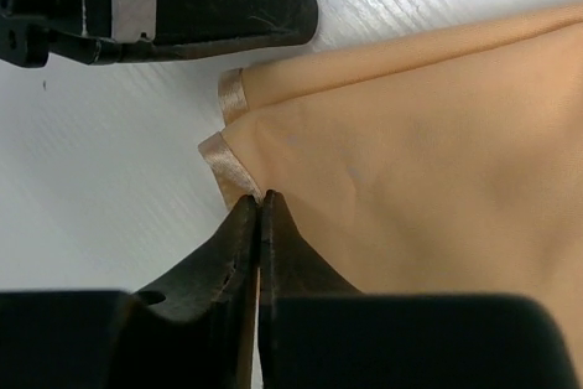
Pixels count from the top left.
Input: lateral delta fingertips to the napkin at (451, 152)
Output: right: 60 mm
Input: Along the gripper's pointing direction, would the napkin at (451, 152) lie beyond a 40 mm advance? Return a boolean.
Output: false
